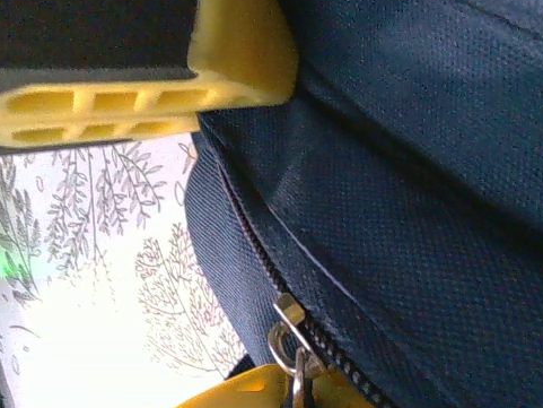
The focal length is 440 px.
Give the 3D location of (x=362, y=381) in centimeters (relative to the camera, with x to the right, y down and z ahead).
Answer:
(1.6, 3.2, 7.7)

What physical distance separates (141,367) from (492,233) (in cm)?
13.5

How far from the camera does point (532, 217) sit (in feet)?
0.261

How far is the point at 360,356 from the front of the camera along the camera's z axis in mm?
81

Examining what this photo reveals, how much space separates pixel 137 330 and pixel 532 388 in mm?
139

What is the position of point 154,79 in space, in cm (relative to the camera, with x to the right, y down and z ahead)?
(-1.7, -1.8, 6.7)

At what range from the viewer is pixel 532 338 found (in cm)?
6.9

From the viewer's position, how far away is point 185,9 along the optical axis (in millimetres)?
68

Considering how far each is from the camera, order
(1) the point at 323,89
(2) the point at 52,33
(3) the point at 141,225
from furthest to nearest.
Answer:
1. (3) the point at 141,225
2. (1) the point at 323,89
3. (2) the point at 52,33

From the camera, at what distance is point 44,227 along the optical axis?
206mm

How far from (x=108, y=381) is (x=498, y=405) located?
151 mm

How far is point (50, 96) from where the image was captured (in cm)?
6.8

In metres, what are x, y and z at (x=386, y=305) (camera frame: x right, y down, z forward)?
(0.022, 0.019, 0.081)

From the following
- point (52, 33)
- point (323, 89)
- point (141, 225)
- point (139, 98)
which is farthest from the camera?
point (141, 225)

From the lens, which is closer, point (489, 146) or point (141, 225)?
point (489, 146)

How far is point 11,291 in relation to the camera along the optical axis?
215 millimetres

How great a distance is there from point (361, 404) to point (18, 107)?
7.0cm

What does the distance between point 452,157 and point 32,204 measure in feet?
0.645

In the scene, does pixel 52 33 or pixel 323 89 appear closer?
pixel 52 33

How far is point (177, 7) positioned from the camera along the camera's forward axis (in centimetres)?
6.7

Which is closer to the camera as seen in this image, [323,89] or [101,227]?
[323,89]

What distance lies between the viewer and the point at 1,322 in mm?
217

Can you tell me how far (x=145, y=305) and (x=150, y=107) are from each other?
0.346 feet
